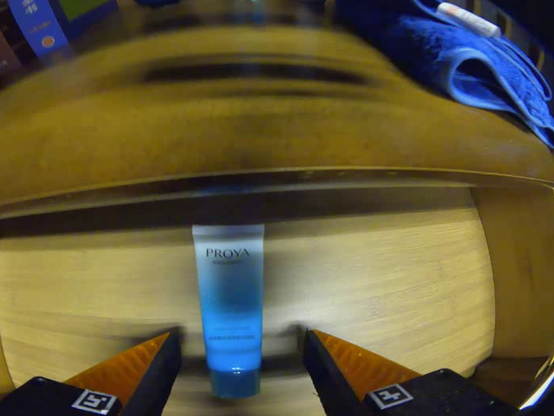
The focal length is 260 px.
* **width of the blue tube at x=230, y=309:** 33 millimeters
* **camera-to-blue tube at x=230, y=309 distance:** 131 millimeters
